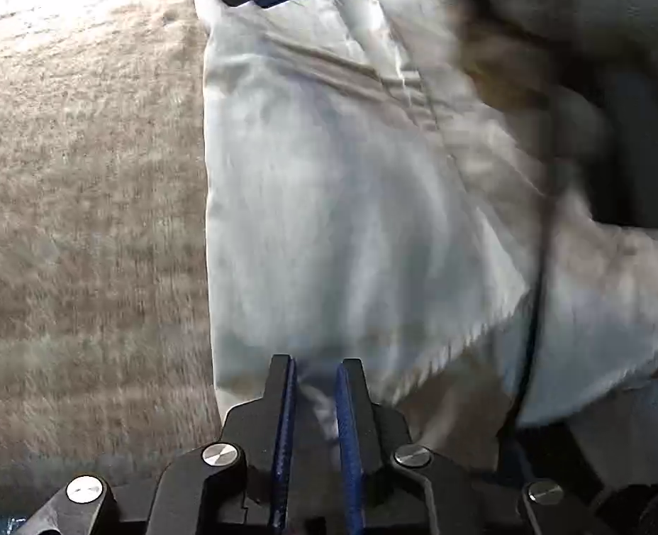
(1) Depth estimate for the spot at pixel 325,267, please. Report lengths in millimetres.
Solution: 150 mm.
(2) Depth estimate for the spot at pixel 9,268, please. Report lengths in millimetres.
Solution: 128 mm.
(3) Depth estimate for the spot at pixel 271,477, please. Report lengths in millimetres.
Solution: 77 mm.
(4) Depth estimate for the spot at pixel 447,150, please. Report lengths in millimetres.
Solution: 202 mm.
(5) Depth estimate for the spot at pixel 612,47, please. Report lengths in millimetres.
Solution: 99 mm.
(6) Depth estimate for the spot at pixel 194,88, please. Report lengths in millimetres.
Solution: 195 mm.
